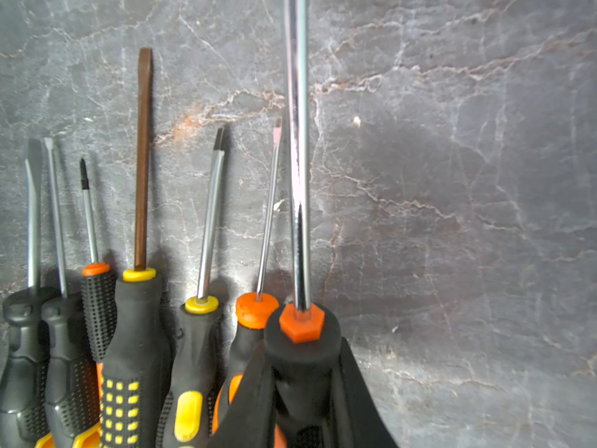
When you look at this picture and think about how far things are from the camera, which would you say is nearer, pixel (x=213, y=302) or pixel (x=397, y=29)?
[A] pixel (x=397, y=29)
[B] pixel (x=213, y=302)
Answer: A
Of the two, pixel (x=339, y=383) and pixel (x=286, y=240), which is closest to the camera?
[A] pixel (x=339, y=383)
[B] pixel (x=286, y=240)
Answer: A
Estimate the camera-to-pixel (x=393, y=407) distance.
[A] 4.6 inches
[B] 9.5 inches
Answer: A
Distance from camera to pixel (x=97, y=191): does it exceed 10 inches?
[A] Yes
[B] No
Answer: B
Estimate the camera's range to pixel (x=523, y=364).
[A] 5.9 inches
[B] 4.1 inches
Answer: B
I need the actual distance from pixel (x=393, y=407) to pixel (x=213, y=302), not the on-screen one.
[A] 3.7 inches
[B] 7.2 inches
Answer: A
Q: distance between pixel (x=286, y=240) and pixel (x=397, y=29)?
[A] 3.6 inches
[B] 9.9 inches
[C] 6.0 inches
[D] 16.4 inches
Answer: A
